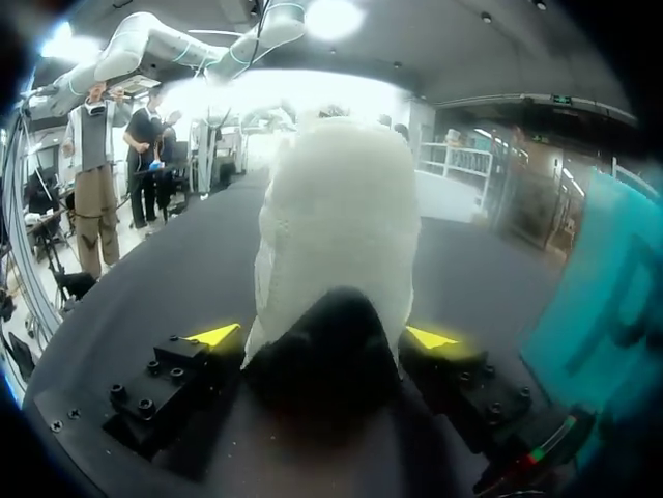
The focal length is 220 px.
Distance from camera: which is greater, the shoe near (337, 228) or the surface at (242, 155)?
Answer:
the surface at (242, 155)
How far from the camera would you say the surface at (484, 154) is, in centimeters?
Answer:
241.9 cm
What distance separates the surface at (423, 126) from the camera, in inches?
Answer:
157.4 in
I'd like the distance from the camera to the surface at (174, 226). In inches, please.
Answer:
11.3 in
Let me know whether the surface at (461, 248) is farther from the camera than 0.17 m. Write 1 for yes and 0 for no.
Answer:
1
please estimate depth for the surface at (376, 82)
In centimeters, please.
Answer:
347.3 cm
